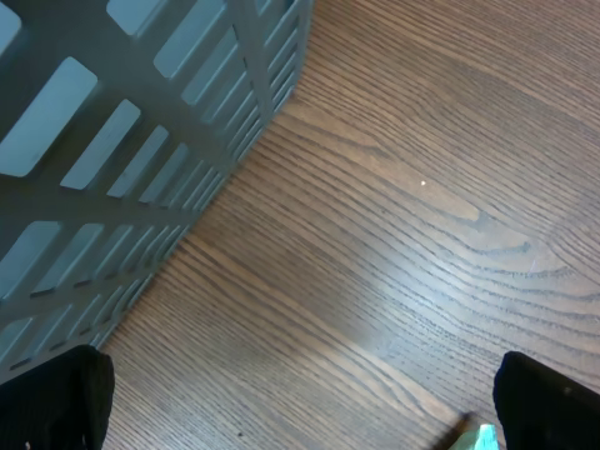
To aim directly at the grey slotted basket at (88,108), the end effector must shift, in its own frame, up.
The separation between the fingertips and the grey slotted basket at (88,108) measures 7.9cm.
